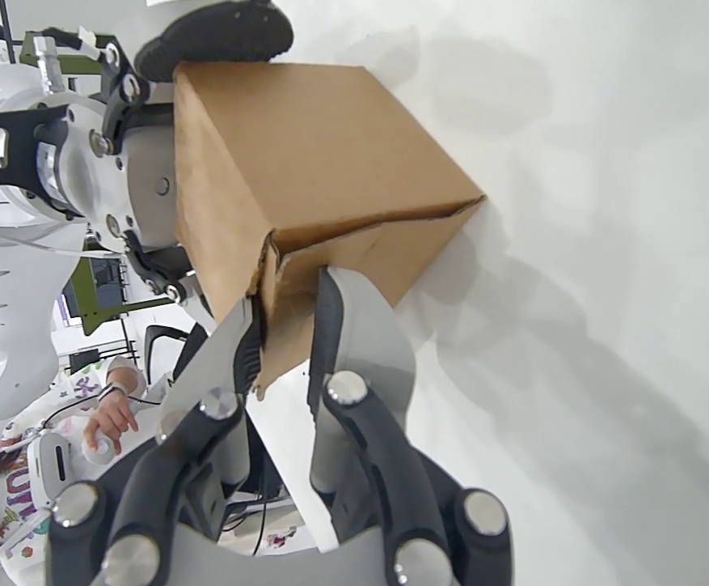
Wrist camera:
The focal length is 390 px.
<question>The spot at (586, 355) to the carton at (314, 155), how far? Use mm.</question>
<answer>101 millimeters</answer>
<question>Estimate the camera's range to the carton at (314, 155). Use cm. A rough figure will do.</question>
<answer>12 centimeters</answer>
